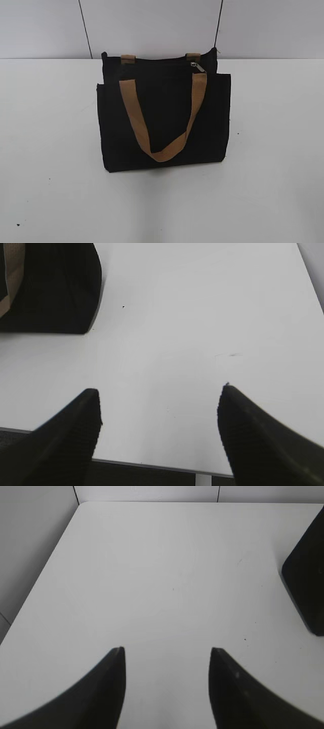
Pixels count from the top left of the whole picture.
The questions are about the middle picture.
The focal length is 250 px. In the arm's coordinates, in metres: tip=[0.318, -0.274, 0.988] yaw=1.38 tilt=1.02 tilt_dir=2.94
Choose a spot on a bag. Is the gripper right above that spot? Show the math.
Bag: at (51, 288)
Spot straight below the gripper: (154, 477)
Error right in the image ~ -0.150 m
Error up in the image ~ 0.239 m
Image right, in the arm's axes = (cos(yaw), sin(yaw)) = (cos(1.38), sin(1.38)) = (0.190, 0.982)
Image up, in the arm's axes = (-sin(yaw), cos(yaw)) = (-0.982, 0.190)
Move = error right * image right + error up * image up = -0.150 * (0.190, 0.982) + 0.239 * (-0.982, 0.190) = (-0.263, -0.102) m
Target = tip + move = (0.318, -0.274) + (-0.263, -0.102) = (0.055, -0.376) m
Distance to move = sqrt((-0.263)**2 + (-0.102)**2) = 0.282 m
Lined up (within 0.02 m)? 0.282 >= 0.02, so no
